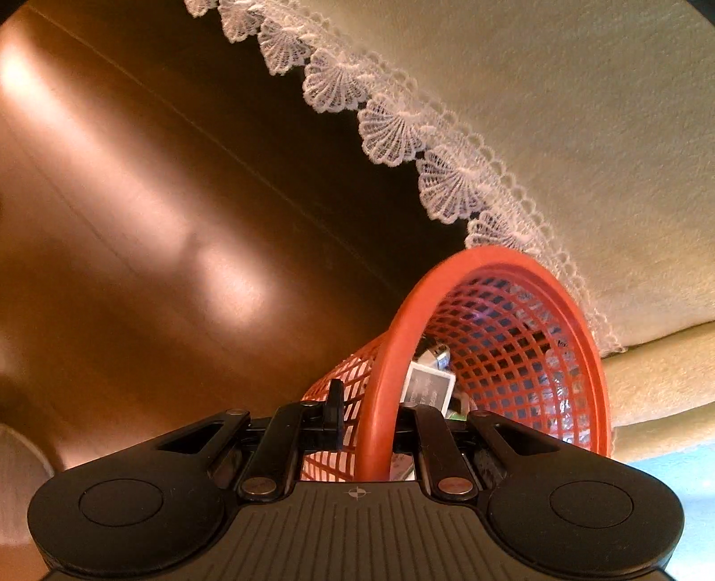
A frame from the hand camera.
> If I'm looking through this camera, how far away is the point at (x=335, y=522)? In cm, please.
It's roughly 4.8 cm from the lens.
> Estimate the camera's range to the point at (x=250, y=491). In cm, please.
Looks like 5.4 cm.
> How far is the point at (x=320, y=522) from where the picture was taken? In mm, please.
That's 48 mm.
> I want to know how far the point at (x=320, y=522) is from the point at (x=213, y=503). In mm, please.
Just about 25 mm.
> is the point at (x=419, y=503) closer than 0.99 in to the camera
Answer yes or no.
no
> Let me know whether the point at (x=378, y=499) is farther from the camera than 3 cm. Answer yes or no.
yes
